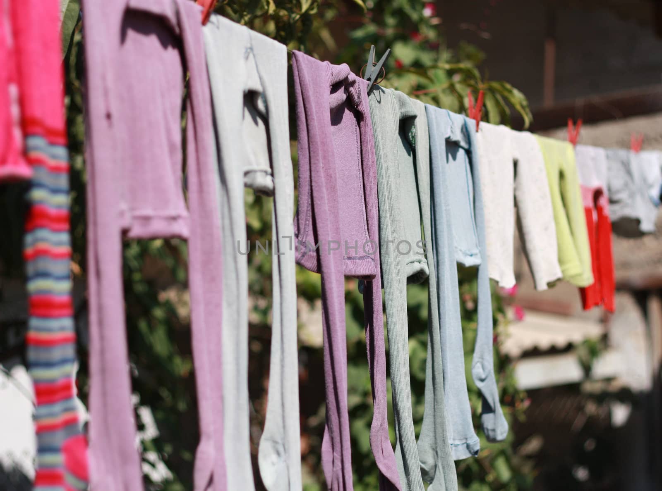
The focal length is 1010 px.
Input: Depth of the red clothespin near (476, 108) from the viewer, in m?
Output: 1.55 m
Input: The clothespin near (375, 67): how wide, in m?
Output: 0.03 m
Input: distance the red garment near (599, 249) and the clothespin near (375, 67)
Answer in m.
Output: 0.67 m
Input: Which is the more distant of the lime green garment near (567, 212) and the clothespin near (375, 67)?
Output: the lime green garment
